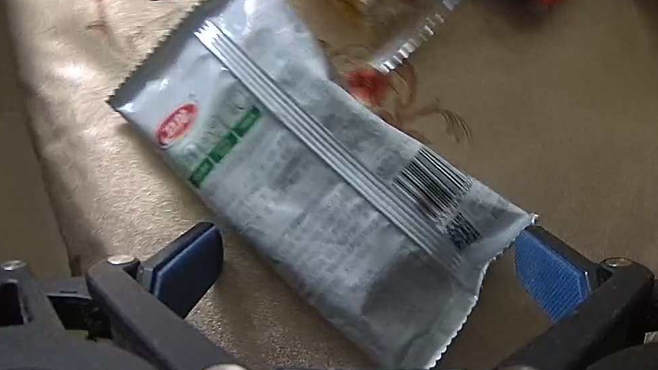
**how wide is the silver snack packet @ (364, 219), more than 4 centimetres?**
yes

**For this image, determine the depth of the silver snack packet @ (364, 219). I need it in centimeters. Reply in plain English.**
That's 14.0 centimetres.

